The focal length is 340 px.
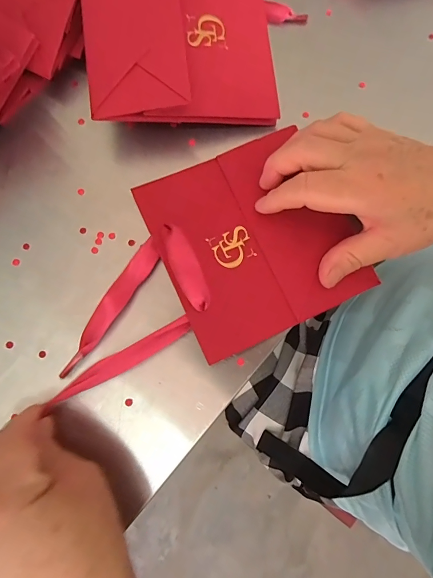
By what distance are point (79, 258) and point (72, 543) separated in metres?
0.171

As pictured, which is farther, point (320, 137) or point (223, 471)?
point (223, 471)

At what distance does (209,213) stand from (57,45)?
172mm

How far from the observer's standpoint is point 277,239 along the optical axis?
0.251 m

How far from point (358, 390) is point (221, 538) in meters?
0.887

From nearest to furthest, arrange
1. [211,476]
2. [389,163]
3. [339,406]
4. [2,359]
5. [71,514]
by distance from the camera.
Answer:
[71,514] < [389,163] < [2,359] < [339,406] < [211,476]

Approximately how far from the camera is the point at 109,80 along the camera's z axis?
0.779ft

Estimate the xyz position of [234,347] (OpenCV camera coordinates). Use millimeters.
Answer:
(12, 40, 236)

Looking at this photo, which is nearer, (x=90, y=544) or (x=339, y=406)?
(x=90, y=544)

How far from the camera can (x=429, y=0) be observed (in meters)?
0.324

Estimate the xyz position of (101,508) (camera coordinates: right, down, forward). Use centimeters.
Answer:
(-6.1, 11.6, 17.9)

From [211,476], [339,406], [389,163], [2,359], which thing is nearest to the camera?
[389,163]

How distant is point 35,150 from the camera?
26.4cm

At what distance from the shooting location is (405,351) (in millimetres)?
268

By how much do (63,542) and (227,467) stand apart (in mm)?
869

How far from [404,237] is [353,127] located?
84 mm

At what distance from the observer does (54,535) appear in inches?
6.19

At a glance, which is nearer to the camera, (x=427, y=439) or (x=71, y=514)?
(x=71, y=514)

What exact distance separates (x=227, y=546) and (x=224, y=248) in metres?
1.005

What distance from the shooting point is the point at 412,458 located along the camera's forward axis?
0.808 feet

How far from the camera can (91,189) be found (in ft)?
0.855

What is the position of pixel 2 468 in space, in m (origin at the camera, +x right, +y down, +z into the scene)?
(-0.105, 0.088, 0.166)

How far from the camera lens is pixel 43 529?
15.6 centimetres
